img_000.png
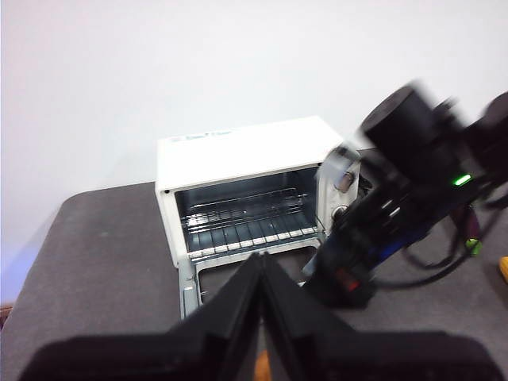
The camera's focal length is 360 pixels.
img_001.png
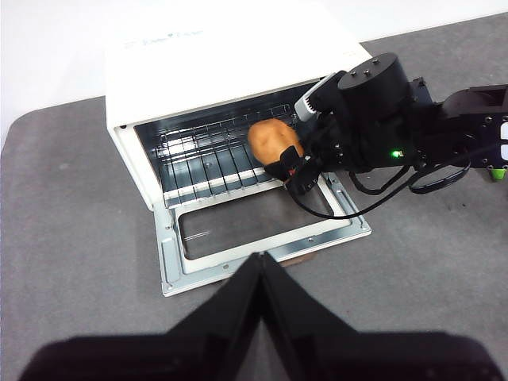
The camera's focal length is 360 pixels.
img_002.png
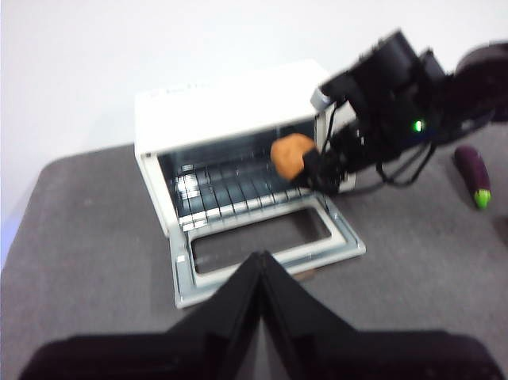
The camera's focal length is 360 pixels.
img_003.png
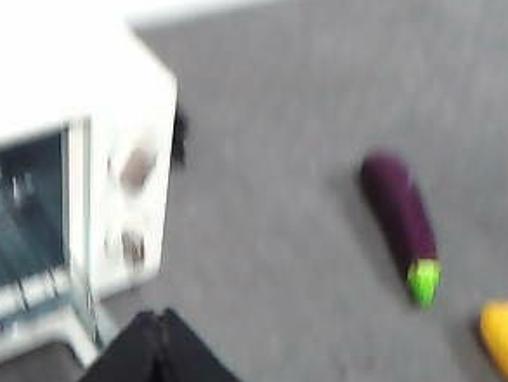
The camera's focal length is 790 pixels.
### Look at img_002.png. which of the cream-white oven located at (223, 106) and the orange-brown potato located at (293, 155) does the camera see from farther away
the cream-white oven

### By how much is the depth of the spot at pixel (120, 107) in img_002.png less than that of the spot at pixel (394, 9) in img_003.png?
17.4 cm

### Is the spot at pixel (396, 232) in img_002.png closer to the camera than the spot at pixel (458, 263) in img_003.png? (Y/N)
Y

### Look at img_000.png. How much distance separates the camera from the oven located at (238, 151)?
around 67.4 cm

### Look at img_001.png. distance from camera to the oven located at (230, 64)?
around 49.6 cm

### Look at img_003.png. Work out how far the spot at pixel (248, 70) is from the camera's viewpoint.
around 90.6 cm

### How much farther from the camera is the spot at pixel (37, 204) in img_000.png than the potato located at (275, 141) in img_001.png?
48.4 cm

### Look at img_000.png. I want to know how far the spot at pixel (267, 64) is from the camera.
around 91.3 cm

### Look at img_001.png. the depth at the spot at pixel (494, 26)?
around 90.1 cm

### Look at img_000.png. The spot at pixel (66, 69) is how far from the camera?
around 82.8 cm

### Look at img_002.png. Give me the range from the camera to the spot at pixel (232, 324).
around 8.1 cm

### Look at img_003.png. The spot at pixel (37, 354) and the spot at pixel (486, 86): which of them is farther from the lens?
the spot at pixel (486, 86)

